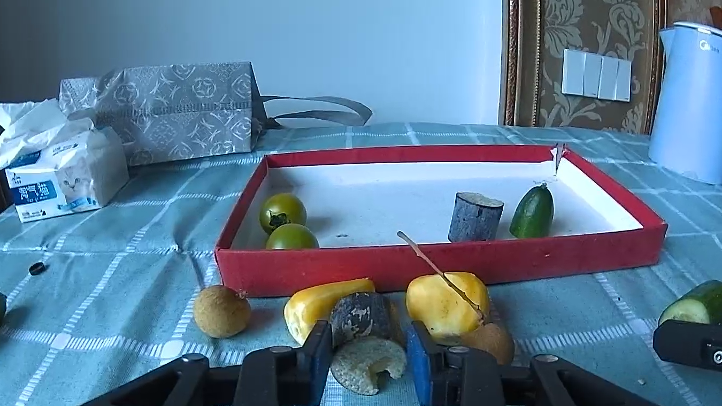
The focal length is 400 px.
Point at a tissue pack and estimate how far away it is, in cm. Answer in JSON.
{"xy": [66, 178], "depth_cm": 32.9}
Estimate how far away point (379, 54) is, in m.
0.716
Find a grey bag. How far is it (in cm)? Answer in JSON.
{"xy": [171, 112], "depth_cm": 45.3}
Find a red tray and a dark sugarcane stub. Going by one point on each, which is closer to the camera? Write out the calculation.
Red tray: pixel (374, 263), depth ≈ 22.4 cm
Dark sugarcane stub: pixel (474, 216), depth ≈ 26.8 cm
Compare the depths: 22.4 < 26.8
Answer: red tray
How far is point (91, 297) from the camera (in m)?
0.231
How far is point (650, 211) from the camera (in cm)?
25.7
